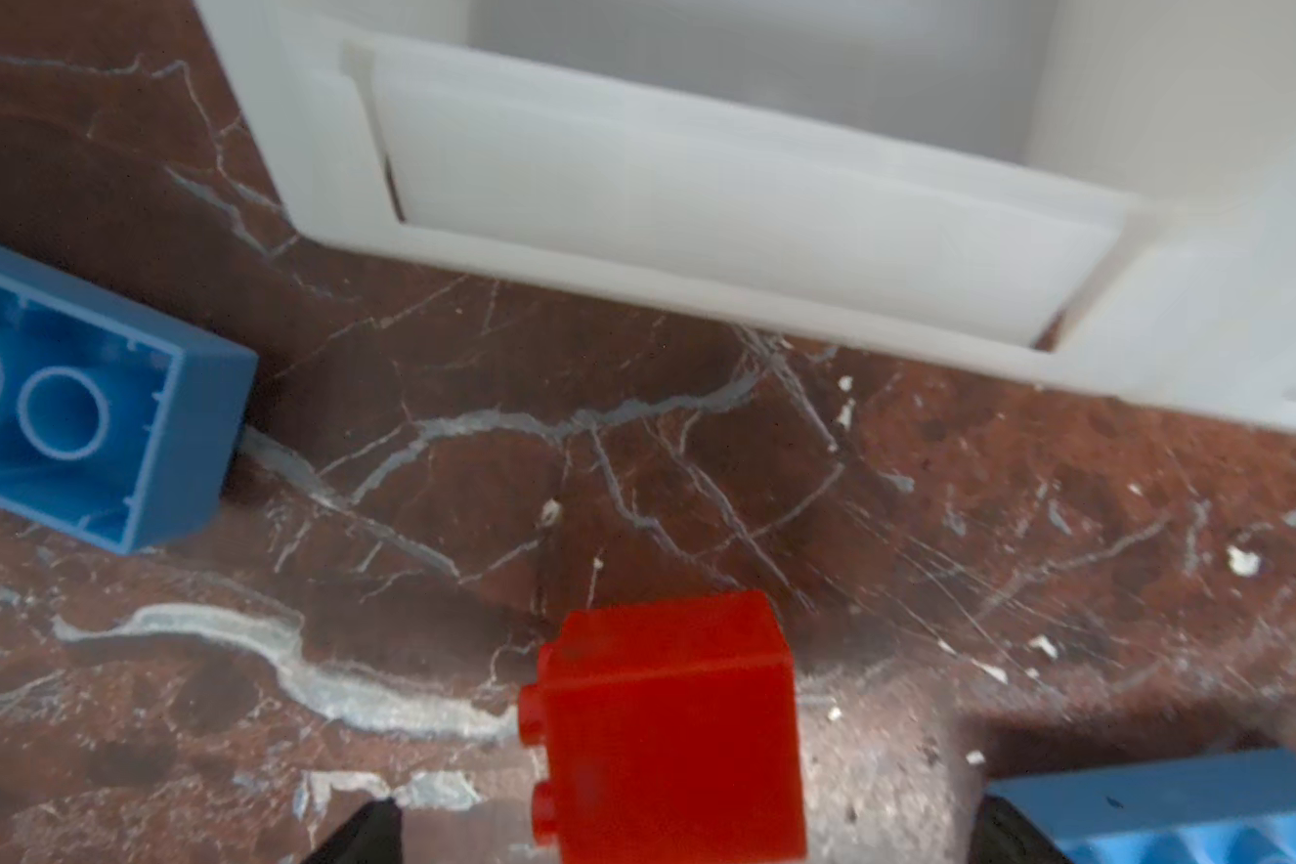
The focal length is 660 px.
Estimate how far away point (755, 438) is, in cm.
12.5
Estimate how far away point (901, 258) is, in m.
0.084
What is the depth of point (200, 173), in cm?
11.6
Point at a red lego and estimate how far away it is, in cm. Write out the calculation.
Location: (658, 710)
Edge pixels: (548, 752), (795, 725)
Size in the image = sqrt((795 - 548)^2 + (752 - 725)^2) = 248 px
Physical size ≈ 3.8 cm
Depth = focal length * physical size / size in the image = 660 * 3.8 / 248 = 10.1 cm
